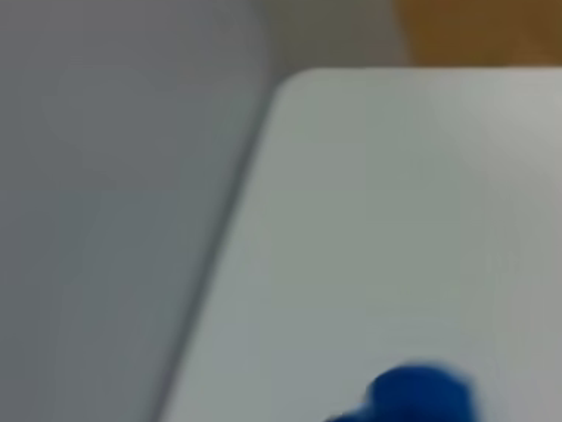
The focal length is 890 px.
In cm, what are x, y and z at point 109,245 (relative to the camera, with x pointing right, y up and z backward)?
(-10.5, -2.1, -54.8)

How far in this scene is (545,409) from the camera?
1.637ft

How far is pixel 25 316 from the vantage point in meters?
0.484

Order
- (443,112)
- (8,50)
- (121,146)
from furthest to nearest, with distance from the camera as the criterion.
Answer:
(443,112), (121,146), (8,50)

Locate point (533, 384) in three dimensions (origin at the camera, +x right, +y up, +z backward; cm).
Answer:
(14.4, -9.9, -51.0)

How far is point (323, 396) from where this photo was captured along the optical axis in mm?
554

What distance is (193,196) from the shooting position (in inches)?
24.91

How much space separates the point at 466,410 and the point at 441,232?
139mm

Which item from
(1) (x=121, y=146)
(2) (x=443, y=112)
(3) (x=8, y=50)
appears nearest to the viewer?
(3) (x=8, y=50)

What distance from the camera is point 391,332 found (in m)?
0.563

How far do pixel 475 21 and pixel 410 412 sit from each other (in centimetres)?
134.5

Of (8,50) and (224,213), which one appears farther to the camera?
(224,213)

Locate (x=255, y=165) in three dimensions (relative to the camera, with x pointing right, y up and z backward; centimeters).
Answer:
(-1.9, 3.5, -69.1)

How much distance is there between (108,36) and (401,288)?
24.1 centimetres

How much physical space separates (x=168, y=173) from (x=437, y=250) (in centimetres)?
18.6

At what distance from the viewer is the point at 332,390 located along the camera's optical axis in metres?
0.554

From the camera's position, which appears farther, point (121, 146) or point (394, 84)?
point (394, 84)

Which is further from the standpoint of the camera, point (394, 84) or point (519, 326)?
point (394, 84)

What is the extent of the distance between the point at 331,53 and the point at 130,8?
30.7 centimetres

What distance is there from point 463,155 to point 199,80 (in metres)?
0.191

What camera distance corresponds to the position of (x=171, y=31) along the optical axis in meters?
0.599

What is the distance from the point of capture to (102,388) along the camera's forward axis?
546 millimetres

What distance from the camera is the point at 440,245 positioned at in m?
0.588
